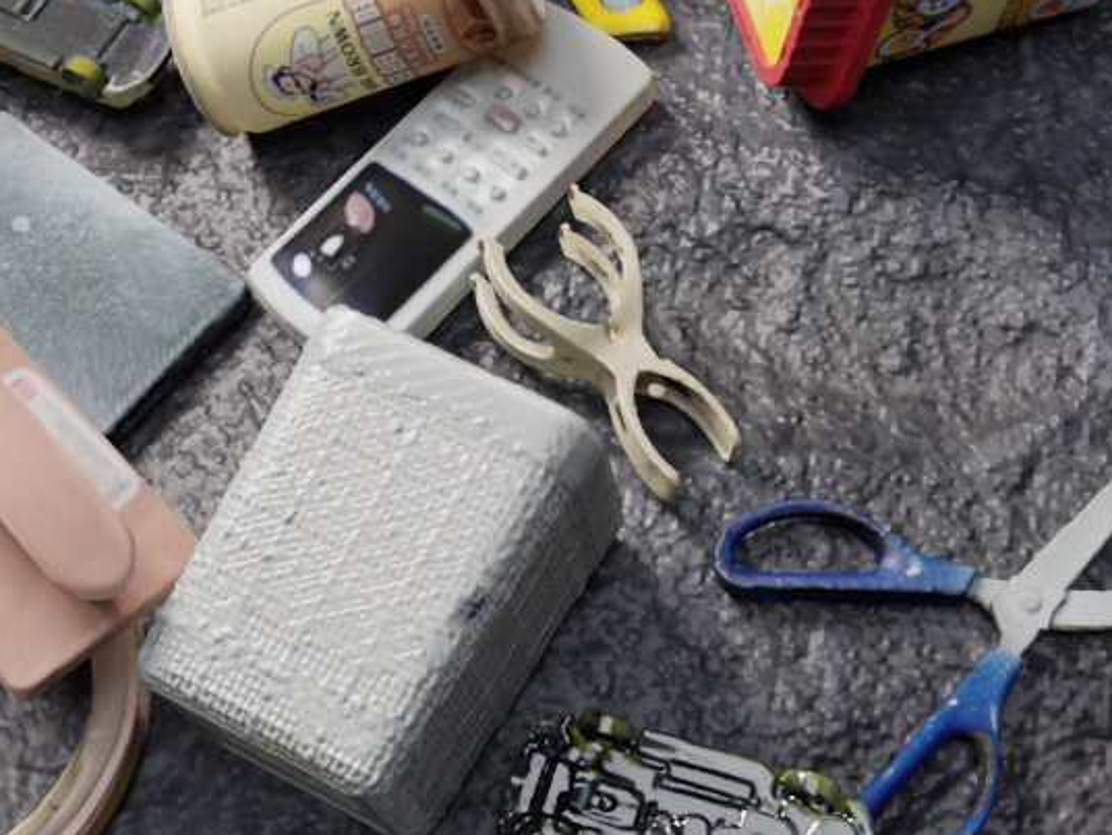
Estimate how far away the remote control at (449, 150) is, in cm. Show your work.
Edge pixels: (299, 336), (602, 32)
Actual size across the view ≈ 14.3 cm
Size in pixels = √((602 - 299)² + (336 - 32)²) = 429 px
Focal length ≈ 1900 px
Depth = focal length · actual size / size in pixels = 1900 · 14.3 / 429 = 63.3 cm
